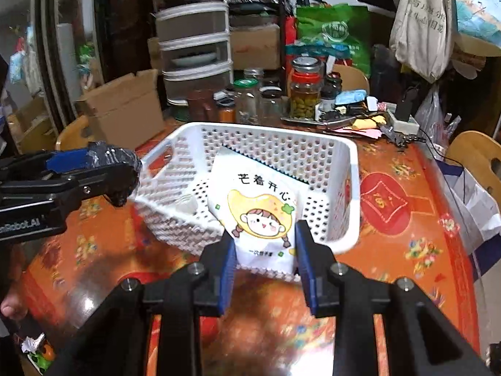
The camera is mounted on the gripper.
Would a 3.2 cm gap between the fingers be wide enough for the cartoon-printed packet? nope
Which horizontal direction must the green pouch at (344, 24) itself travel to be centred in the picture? left
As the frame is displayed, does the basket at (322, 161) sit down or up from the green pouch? down
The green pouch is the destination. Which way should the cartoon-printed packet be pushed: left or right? right
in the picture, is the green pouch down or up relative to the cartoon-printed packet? up
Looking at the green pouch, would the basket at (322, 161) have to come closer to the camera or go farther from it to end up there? farther
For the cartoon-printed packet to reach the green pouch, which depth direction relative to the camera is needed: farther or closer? farther
